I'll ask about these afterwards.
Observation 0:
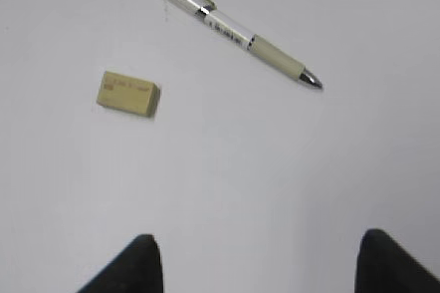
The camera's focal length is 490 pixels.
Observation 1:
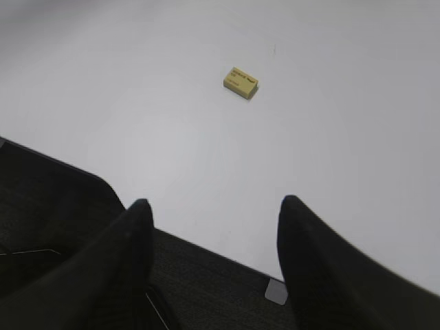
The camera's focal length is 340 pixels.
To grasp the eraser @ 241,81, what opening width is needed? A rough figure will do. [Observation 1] approximately 24 mm
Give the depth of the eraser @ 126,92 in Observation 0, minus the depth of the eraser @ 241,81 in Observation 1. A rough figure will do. -54 mm
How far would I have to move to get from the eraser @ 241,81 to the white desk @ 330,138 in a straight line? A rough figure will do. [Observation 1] approximately 110 mm
